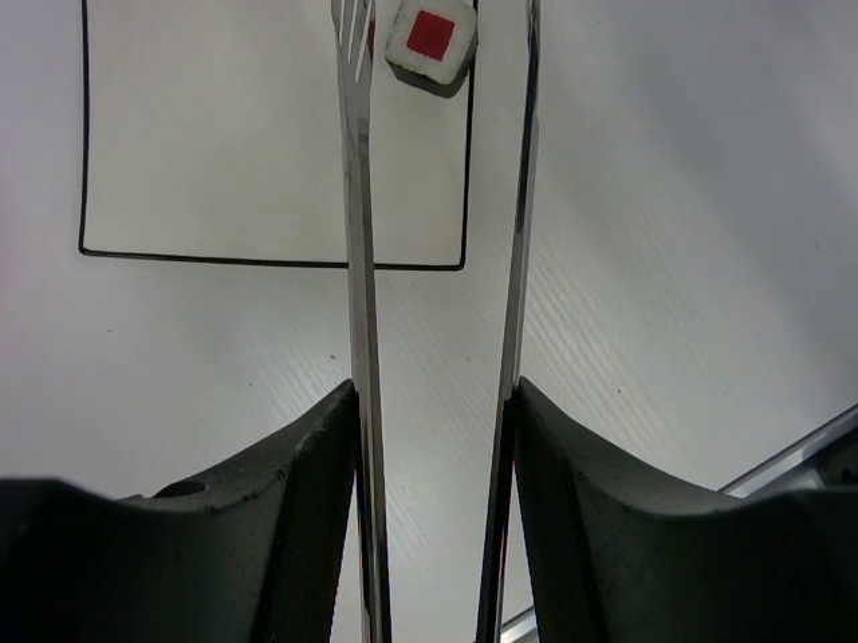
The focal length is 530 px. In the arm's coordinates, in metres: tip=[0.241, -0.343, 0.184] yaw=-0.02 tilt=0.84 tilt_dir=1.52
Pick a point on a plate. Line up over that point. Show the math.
Plate: pixel (201, 148)
Going straight down, the gripper lands at: (423, 343)
Error right in the picture ≈ -0.127 m
Error up in the picture ≈ 0.113 m
Picture right, in the arm's axes = (cos(yaw), sin(yaw)) = (cos(-0.02), sin(-0.02)) = (1.000, -0.020)
Picture up, in the arm's axes = (-sin(yaw), cos(yaw)) = (0.020, 1.000)
Move = error right × picture right + error up × picture up = -0.127 × (1.000, -0.020) + 0.113 × (0.020, 1.000) = (-0.125, 0.116) m
Target = tip + move = (0.241, -0.343) + (-0.125, 0.116) = (0.116, -0.227) m
Length of the move = √((-0.125)² + 0.116²) = 0.171 m
Lined up to begin with (within 0.02 m)? 0.171 ≥ 0.02, so no
